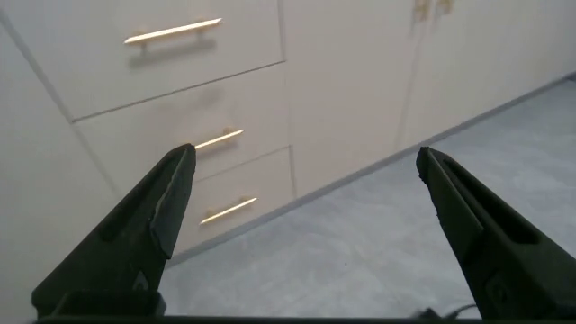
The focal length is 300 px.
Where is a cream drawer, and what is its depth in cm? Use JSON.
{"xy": [106, 75], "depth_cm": 46.4}
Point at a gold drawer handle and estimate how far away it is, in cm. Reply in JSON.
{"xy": [247, 201], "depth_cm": 78.1}
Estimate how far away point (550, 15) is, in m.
1.026
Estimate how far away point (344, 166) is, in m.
0.937
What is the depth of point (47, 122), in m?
0.460
